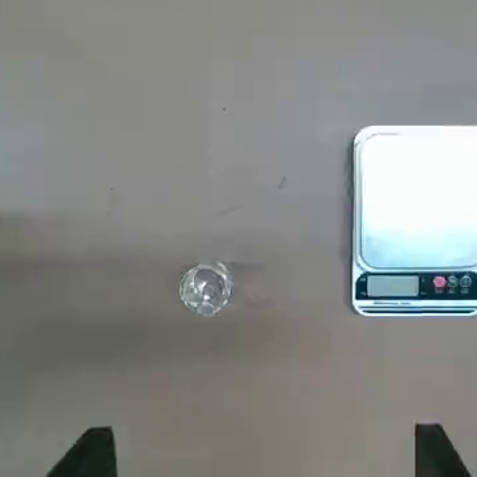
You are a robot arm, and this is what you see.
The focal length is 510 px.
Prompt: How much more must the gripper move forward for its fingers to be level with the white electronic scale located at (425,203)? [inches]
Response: 14.9

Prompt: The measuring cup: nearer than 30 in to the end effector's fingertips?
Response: yes

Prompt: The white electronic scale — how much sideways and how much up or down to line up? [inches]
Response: right by 5.5, then up by 2.3

